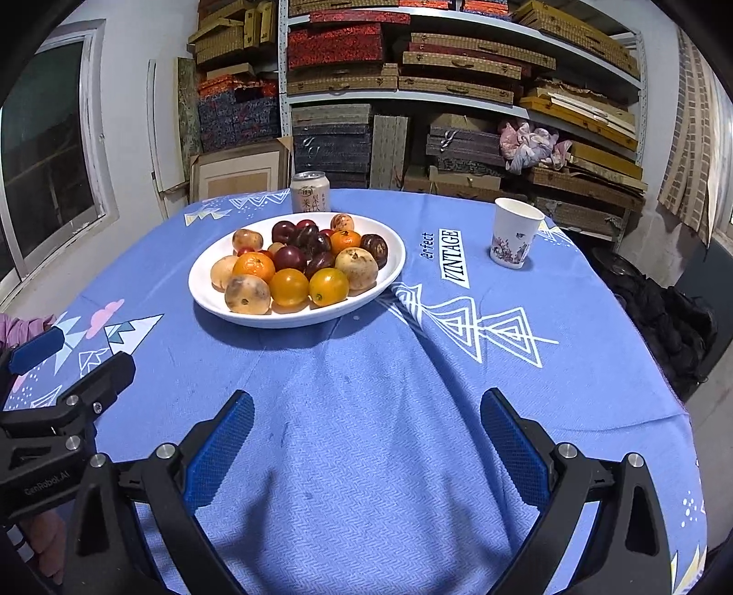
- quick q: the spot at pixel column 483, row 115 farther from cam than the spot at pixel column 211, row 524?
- Yes
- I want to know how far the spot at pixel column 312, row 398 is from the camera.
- 8.0 inches, roughly.
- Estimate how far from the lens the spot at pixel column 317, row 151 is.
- About 48.4 inches from the camera.
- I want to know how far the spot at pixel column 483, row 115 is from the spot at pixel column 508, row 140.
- approx 7.9 inches
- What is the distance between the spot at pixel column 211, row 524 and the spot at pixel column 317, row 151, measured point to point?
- 57.4 inches or so.
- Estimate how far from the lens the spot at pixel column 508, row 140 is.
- That's 39.1 inches.
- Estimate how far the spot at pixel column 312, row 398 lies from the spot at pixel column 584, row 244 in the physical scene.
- ~60.7 inches
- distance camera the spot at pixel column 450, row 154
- Its depth is about 44.1 inches.
